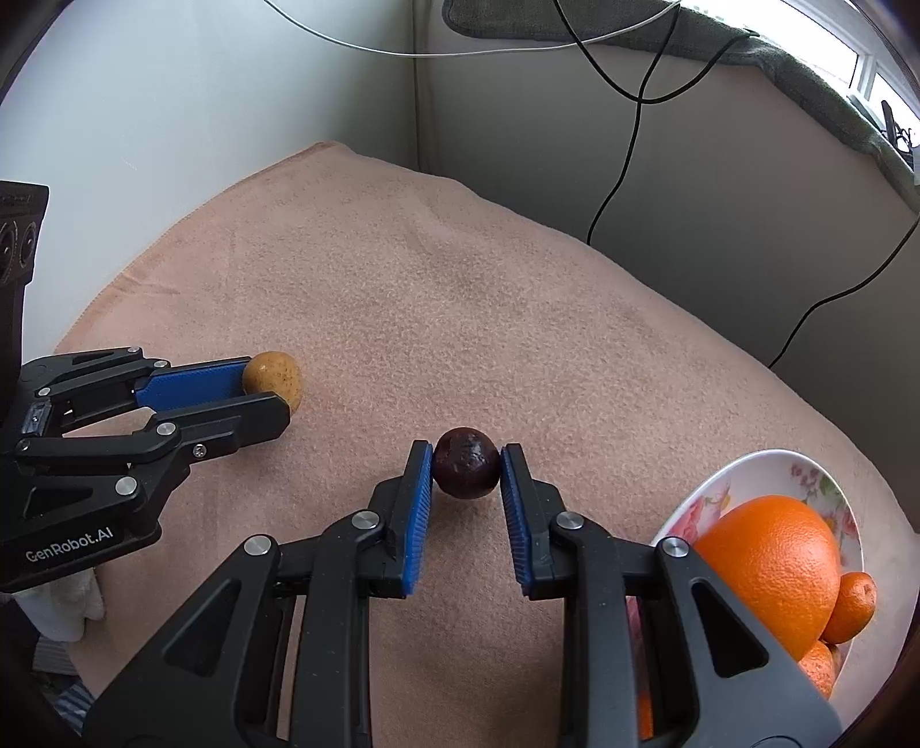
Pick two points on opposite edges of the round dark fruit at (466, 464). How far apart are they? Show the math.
True span ≈ 2.6 cm
Endpoints: (466, 427), (466, 499)
Span in pixels = 499 − 427 = 72 px
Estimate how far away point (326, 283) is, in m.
0.189
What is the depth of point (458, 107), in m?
0.332
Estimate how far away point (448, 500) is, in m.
0.131
